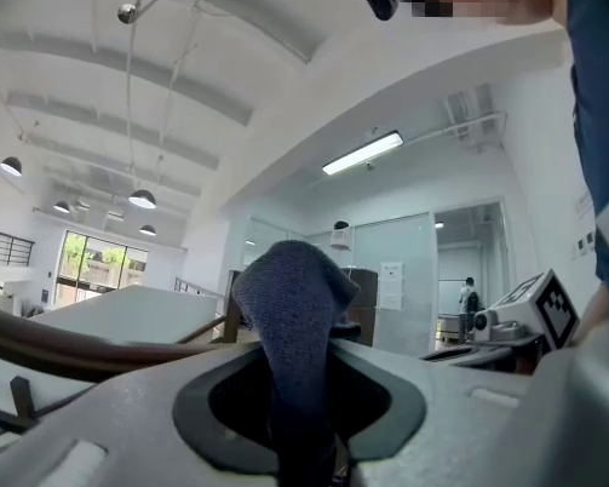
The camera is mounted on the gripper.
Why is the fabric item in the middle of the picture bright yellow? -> It isn't yellow; it's dark blue.
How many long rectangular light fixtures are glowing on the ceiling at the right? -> There is one glowing rectangular light fixture there.
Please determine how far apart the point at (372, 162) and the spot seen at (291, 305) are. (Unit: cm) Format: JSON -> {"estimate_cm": 276}
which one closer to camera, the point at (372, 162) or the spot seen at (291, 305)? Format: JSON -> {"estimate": "spot seen at (291, 305)"}
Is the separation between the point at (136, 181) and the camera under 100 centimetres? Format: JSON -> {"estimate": false}
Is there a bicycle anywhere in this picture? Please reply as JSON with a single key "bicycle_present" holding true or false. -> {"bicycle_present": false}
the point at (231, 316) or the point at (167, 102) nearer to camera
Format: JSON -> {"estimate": "point at (231, 316)"}
